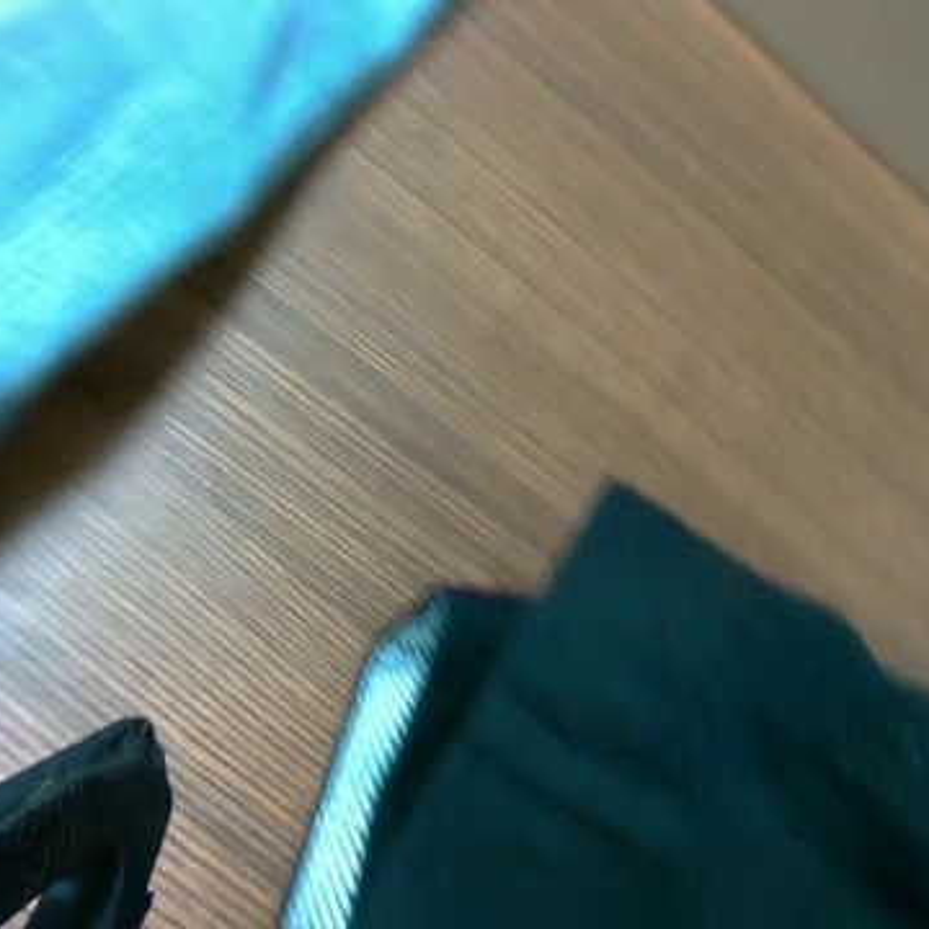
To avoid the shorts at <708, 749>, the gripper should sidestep left.
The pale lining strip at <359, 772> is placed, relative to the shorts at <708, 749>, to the left in this shot.
